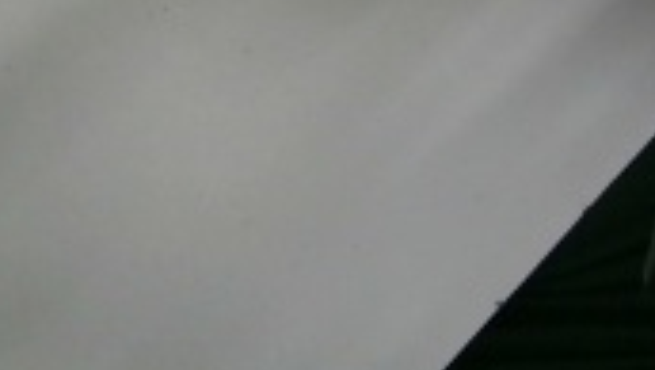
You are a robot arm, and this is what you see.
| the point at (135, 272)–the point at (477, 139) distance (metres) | 0.096 |
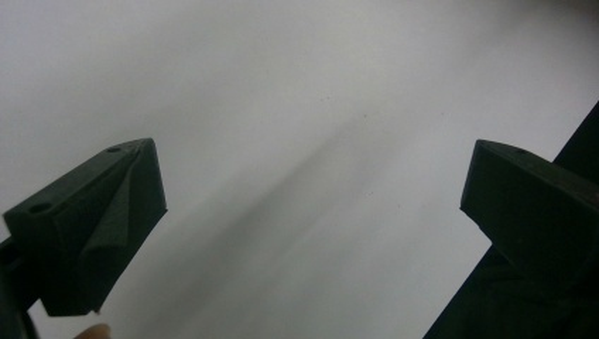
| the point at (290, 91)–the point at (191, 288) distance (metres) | 0.097 |
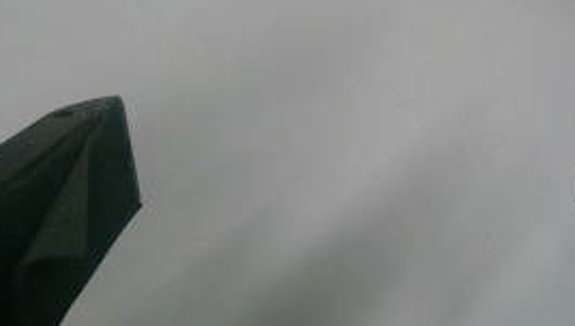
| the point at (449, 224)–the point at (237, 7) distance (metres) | 0.102 |
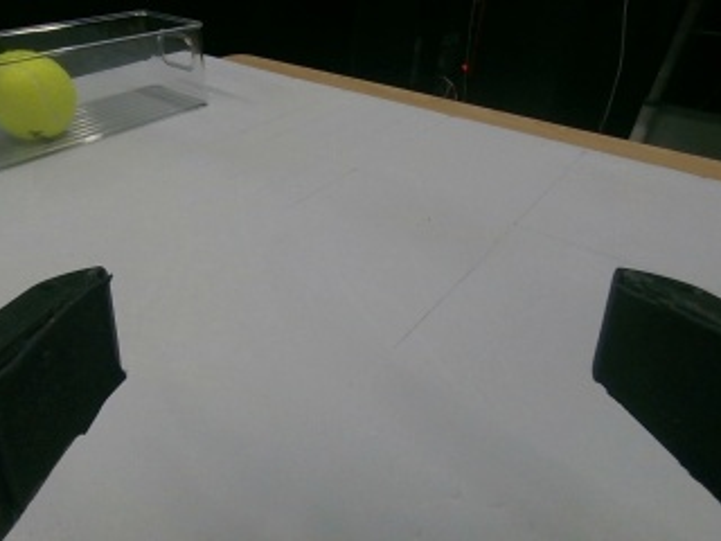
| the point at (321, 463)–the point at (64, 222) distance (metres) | 0.225 |
